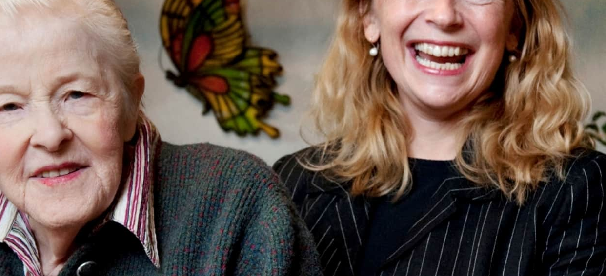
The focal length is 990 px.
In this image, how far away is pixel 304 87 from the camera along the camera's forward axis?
3.38m

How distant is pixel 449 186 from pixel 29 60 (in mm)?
836

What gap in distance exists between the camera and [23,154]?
132 centimetres

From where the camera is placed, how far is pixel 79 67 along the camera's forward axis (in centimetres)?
130

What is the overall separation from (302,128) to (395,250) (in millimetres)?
1416

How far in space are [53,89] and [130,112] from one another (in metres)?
0.13

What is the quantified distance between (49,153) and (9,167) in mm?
69

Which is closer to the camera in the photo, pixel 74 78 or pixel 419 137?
pixel 74 78

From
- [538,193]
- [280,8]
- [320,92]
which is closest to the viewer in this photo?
[538,193]

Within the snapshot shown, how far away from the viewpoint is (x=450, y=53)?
5.82ft

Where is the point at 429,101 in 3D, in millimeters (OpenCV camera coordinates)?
(226, -65, 1795)

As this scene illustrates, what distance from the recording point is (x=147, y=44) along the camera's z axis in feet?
10.9

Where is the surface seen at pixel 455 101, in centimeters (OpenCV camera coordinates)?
(27, -7, 180)

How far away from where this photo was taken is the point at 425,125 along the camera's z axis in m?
1.91

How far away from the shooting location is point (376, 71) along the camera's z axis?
2.02 meters

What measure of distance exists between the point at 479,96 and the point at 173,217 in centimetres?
71

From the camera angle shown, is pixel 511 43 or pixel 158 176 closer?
pixel 158 176

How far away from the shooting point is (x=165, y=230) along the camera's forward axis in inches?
55.9

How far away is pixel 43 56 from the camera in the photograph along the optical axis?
1277 mm

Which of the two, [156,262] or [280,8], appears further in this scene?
[280,8]

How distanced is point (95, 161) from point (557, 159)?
84cm

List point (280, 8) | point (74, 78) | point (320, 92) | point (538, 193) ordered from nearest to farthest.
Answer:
1. point (74, 78)
2. point (538, 193)
3. point (320, 92)
4. point (280, 8)

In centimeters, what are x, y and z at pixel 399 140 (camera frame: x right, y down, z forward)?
(18, 0, 190)
